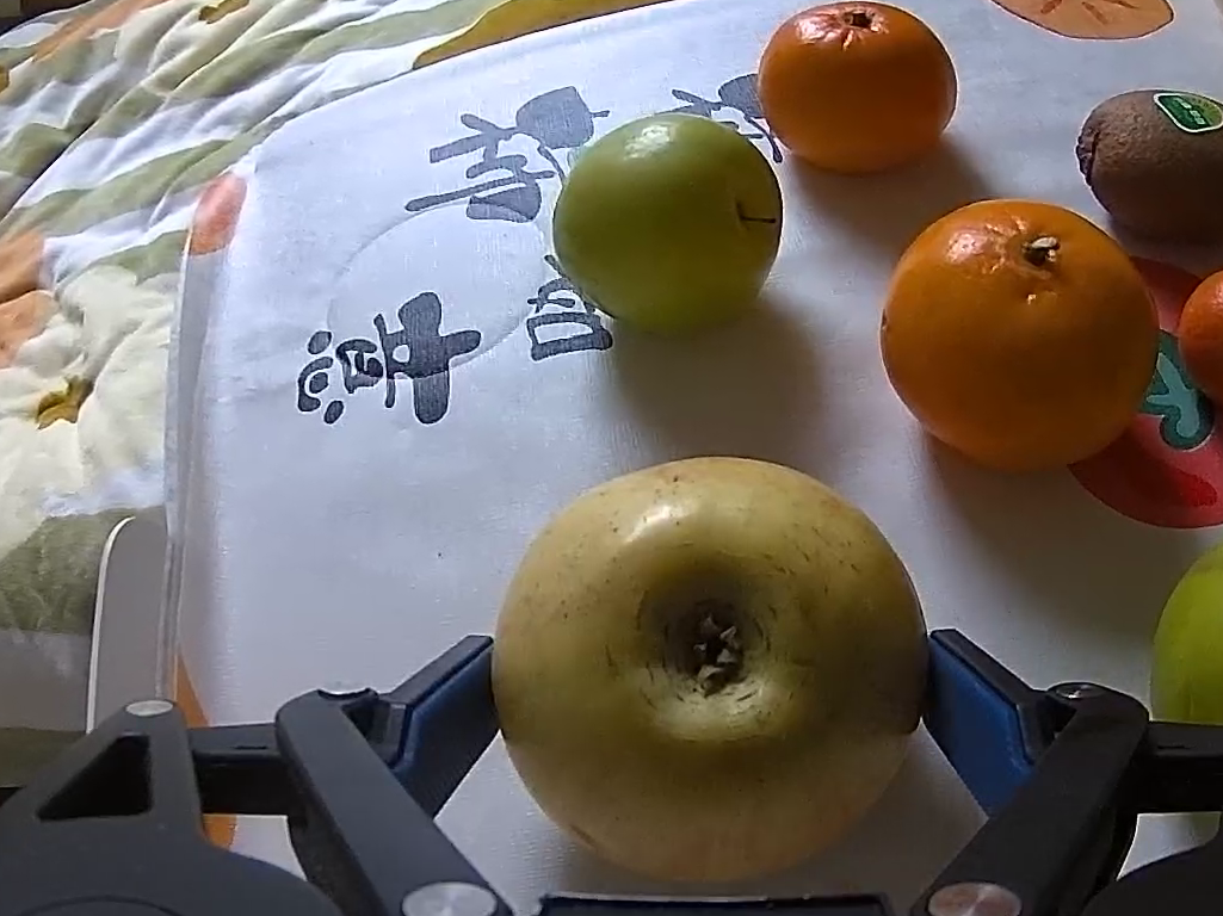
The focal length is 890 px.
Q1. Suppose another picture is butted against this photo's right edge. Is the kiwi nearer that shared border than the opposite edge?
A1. yes

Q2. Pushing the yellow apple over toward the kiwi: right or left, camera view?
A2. right

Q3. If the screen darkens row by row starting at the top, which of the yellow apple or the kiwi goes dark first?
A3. the kiwi

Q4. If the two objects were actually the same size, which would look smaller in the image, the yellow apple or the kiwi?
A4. the kiwi

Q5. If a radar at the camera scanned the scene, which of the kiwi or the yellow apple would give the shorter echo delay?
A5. the yellow apple

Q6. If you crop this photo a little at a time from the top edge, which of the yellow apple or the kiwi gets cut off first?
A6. the kiwi

